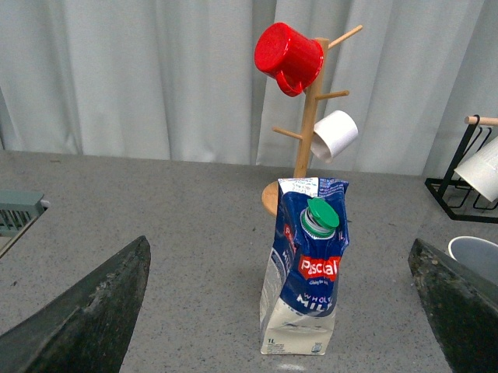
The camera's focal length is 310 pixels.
What is the up/down distance the TCP must travel in the tool frame to align with the red mug? In centimeters, please.
The red mug is 1.7 cm up.
With 20 cm more along my pointing direction, would I still be short of the red mug? Reply YES or NO.
YES
Would a move to the left bring the gripper in line with the cup at 336,131? Reply YES or NO.
NO
